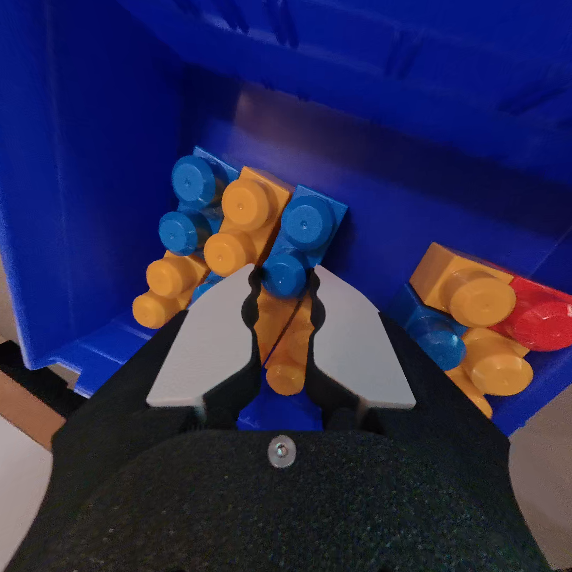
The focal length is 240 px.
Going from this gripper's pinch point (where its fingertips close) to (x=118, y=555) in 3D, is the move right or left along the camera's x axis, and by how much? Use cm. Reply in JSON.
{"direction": "left", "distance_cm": 2.4}

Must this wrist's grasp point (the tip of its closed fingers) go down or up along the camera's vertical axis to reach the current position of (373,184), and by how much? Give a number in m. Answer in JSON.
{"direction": "up", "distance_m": 0.058}

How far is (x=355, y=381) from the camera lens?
0.221ft

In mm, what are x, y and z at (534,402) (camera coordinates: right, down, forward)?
(139, 66, 135)

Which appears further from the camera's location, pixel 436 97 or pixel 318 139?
pixel 318 139

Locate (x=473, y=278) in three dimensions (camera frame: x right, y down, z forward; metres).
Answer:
(0.091, -0.004, 0.116)

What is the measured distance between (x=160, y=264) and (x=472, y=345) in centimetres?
19.4

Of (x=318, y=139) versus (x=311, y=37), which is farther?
(x=318, y=139)

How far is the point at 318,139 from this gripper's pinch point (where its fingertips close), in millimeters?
90

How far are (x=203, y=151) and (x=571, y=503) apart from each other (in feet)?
1.34

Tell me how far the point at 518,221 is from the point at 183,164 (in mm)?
198

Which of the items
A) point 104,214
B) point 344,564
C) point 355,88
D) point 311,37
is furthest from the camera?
point 104,214

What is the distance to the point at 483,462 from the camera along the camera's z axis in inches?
2.03

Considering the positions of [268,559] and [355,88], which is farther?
[355,88]

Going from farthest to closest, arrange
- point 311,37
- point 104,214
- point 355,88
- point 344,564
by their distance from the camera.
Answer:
point 104,214, point 355,88, point 311,37, point 344,564

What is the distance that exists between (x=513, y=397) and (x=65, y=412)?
0.48 m

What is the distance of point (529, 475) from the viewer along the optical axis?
211 millimetres

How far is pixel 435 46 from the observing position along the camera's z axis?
7.8cm

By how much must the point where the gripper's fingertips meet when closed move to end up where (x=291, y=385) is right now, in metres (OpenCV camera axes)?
(0.005, 0.076, 0.017)

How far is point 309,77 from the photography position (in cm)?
12.3

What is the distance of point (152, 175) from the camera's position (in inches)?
6.81

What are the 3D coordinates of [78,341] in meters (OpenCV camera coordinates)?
(-0.146, 0.039, 0.169)

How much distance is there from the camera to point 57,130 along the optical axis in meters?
0.11

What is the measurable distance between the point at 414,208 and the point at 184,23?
15.9cm

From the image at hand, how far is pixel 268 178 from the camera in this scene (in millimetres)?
138

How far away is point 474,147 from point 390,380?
0.14 m

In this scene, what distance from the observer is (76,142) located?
0.403ft
